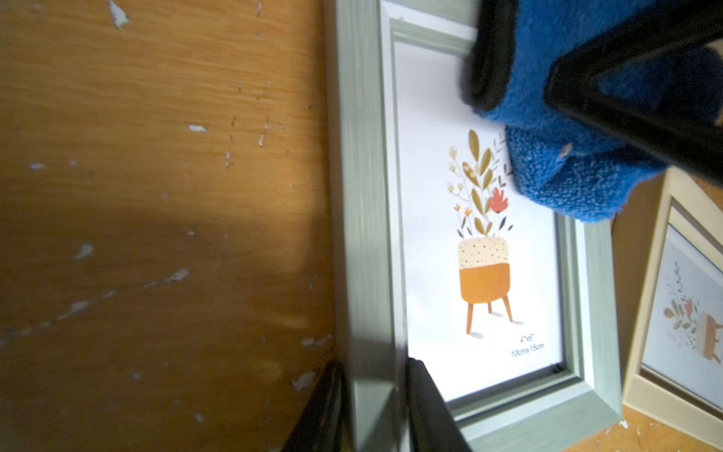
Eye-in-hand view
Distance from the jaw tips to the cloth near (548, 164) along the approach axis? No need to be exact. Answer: Something like 0.05 metres.
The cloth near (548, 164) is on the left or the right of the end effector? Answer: Right, judging by the image.
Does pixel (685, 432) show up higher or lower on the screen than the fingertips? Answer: Pixel (685, 432) is lower in the image.
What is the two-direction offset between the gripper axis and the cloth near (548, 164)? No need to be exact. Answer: You'd move 0.08 metres right and 0.06 metres up.
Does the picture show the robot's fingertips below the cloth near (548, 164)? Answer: Yes.
